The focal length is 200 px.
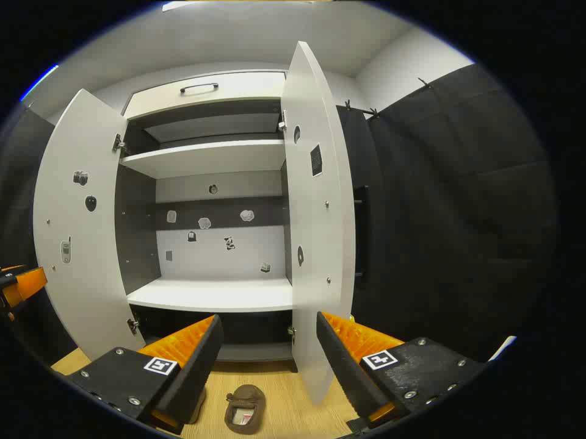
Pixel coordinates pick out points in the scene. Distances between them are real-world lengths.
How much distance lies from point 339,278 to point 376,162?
3.970 ft

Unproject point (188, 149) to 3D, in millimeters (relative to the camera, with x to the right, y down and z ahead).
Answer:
(-291, -234, 469)

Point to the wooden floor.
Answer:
(288, 396)

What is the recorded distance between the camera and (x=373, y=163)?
117.3 cm

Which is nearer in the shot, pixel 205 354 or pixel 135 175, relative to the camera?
pixel 205 354

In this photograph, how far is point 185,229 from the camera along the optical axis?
0.709 meters

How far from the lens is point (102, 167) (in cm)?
32.8

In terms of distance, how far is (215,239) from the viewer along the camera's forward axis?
0.738 meters

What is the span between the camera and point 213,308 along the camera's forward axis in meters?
0.426

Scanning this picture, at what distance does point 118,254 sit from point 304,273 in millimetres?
538

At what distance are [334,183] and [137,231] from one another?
671mm

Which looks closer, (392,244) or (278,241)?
(278,241)

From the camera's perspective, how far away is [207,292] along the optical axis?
0.532 metres

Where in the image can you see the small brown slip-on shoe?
[245, 410]

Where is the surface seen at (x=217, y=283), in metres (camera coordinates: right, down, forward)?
(-0.265, 0.264, 0.629)

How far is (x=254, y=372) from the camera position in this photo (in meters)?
0.443

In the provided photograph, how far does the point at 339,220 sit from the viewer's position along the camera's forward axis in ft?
0.699

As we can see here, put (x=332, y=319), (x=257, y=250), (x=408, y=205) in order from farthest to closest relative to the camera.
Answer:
(x=408, y=205) → (x=257, y=250) → (x=332, y=319)

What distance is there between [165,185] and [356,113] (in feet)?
4.473
